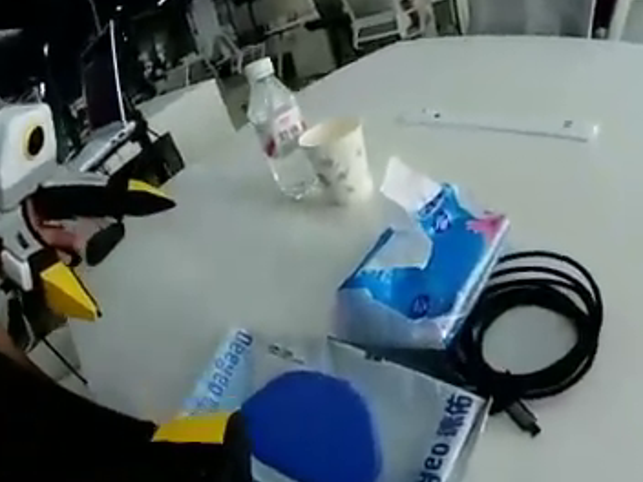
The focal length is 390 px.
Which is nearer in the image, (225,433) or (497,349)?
(225,433)

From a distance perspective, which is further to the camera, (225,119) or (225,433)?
(225,119)

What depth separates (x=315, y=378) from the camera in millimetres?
263

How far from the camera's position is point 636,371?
175mm

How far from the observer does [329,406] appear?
24.3cm

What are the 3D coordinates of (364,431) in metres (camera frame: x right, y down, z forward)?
(0.020, 0.118, 0.221)

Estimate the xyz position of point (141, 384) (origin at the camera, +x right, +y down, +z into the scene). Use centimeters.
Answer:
(-19.9, 14.0, 35.5)

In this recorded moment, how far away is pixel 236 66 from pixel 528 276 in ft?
16.037

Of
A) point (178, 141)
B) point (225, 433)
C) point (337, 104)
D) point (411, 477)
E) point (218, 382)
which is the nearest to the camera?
point (225, 433)

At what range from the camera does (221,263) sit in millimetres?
457

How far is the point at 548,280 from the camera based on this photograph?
0.249 m

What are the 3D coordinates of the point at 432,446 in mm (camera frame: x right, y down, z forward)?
(55, 118, 192)

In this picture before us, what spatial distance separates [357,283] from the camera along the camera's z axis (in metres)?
0.248

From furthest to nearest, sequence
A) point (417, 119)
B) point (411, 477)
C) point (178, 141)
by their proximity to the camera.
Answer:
1. point (178, 141)
2. point (417, 119)
3. point (411, 477)

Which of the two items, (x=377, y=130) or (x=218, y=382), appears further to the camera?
(x=377, y=130)

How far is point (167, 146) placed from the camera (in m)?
2.090

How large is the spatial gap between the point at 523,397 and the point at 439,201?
0.167 meters

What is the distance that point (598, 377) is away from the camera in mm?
187

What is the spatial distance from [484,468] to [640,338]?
0.458 ft

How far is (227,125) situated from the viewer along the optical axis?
227.0 cm

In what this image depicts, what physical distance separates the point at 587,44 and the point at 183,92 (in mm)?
2222

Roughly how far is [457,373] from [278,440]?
0.131 meters

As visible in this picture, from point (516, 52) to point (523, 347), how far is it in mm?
795
